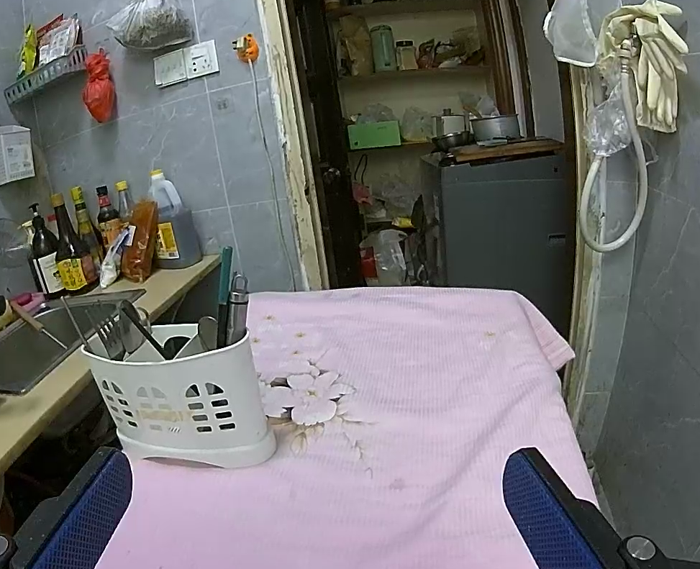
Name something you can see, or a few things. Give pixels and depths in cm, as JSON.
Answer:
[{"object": "white slotted utensil caddy", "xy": [185, 406], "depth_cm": 37.0}, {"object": "pink cloth", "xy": [347, 524], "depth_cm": 32.0}]

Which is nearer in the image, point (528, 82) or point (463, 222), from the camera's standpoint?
point (463, 222)

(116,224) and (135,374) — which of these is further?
(116,224)

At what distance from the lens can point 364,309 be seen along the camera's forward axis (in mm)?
680

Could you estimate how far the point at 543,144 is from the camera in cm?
134.4

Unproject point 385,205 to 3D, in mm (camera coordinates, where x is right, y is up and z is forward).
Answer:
(182, 397, 2201)

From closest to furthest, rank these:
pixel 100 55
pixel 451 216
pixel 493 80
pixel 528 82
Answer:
1. pixel 100 55
2. pixel 451 216
3. pixel 528 82
4. pixel 493 80

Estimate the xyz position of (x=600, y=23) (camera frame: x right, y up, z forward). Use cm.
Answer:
(55.8, 58.4, 73.7)

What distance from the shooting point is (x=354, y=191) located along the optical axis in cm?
201.7

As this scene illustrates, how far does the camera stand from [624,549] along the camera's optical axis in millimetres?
63

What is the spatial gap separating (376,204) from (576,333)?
129.5 centimetres

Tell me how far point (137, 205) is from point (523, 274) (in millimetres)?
1179

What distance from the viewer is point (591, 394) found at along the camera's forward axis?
1.116 meters

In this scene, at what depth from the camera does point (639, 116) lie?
696 mm

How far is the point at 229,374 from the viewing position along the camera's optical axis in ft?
1.203

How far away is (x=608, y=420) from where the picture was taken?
109.6cm

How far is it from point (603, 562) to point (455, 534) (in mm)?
277

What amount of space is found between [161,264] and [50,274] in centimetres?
30.3
